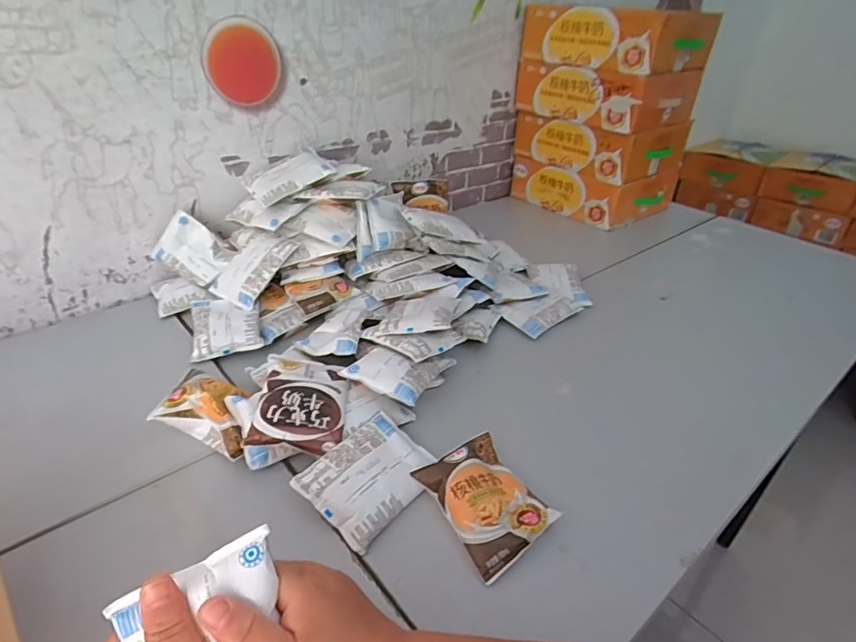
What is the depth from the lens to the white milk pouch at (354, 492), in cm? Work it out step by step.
Edge pixels: (408, 435), (325, 519)
Real size across the view ≈ 12.0 cm
Apparent size = sqrt((408 - 325)^2 + (519 - 435)^2) = 118 px
Focal length ≈ 500 px
Depth = focal length * real size / apparent size = 500 * 12.0 / 118 = 50.8 cm
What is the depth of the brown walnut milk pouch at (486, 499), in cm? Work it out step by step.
Edge pixels: (454, 448), (525, 552)
Real size across the view ≈ 12.4 cm
Apparent size = sqrt((525 - 454)^2 + (552 - 448)^2) = 126 px
Depth = focal length * real size / apparent size = 500 * 12.4 / 126 = 49.2 cm
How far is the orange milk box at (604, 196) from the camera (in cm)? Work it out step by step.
Edge pixels: (510, 189), (672, 199)
Real size across the view ≈ 40.6 cm
Apparent size = sqrt((672 - 510)^2 + (199 - 189)^2) = 162 px
Depth = focal length * real size / apparent size = 500 * 40.6 / 162 = 125.3 cm
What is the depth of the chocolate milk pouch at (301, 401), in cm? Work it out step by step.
Edge pixels: (253, 403), (345, 416)
Real size across the view ≈ 10.3 cm
Apparent size = sqrt((345 - 253)^2 + (416 - 403)^2) = 93 px
Depth = focal length * real size / apparent size = 500 * 10.3 / 93 = 55.4 cm
